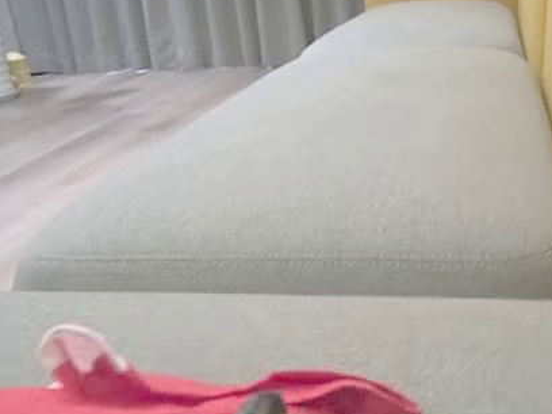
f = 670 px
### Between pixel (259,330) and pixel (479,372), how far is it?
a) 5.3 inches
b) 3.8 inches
a) 5.3 inches

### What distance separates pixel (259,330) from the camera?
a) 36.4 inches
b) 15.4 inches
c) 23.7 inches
b) 15.4 inches

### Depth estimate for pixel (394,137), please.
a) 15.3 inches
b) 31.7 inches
b) 31.7 inches

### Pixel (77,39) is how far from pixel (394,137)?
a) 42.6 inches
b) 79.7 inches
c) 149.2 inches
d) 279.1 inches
c) 149.2 inches

